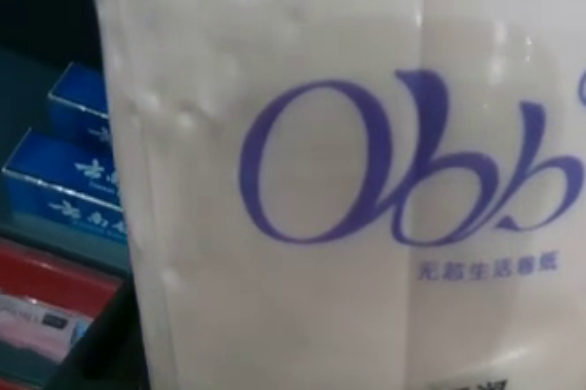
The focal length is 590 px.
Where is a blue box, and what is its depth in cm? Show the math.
Location: (62, 186)
Edge pixels: (59, 221), (80, 149)
Span in the image = √((80 - 59)² + (221 - 149)²) = 75 px
Real span ≈ 4.4 cm
Distance from the camera = focal length × real span / span in the image = 590 × 4.4 / 75 = 34.6 cm
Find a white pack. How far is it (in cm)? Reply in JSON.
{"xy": [412, 83], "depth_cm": 5.4}
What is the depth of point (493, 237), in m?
0.06
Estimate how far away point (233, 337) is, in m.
0.07
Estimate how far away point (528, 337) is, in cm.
6.6
